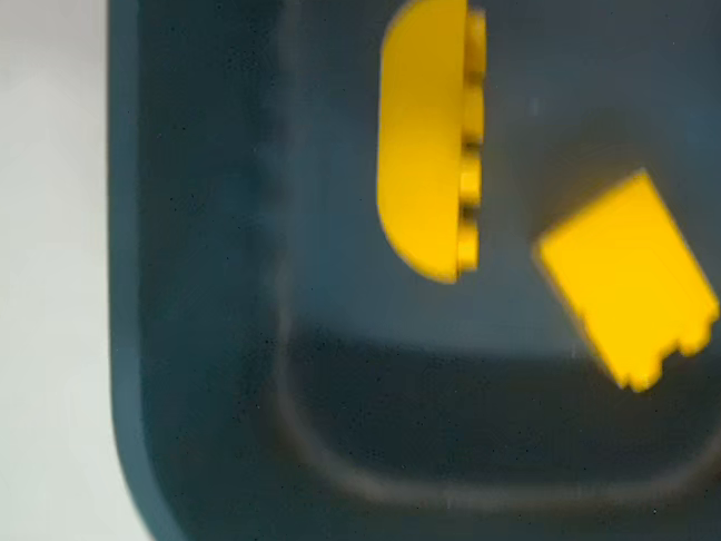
closer to viewer the spot at [523, 251] vs the spot at [455, 10]	The spot at [455, 10]
camera-to-spot at [560, 27] distance	20.9 centimetres
straight-line distance the spot at [258, 77] to the spot at [407, 70]	4.5 centimetres
viewer distance to the spot at [25, 165]	23.5 centimetres
the spot at [407, 70] depth estimate	18.6 centimetres
